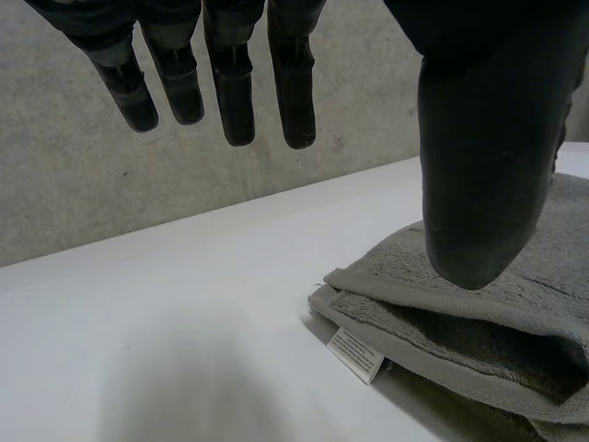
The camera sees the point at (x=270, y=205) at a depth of 26 inches.
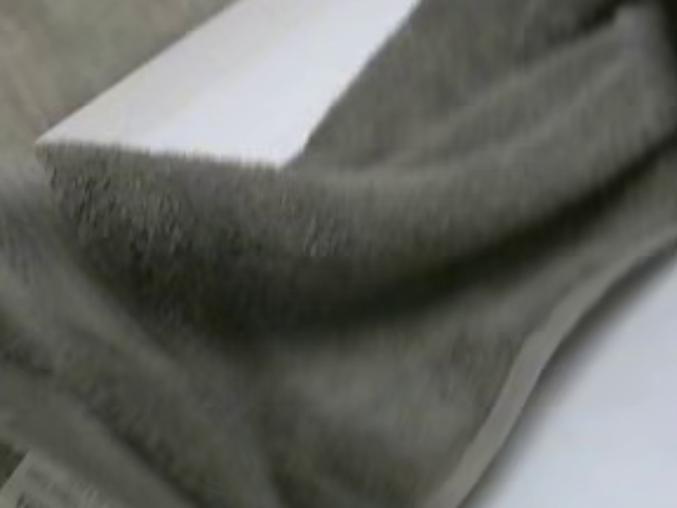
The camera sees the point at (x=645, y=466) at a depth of 10 inches.
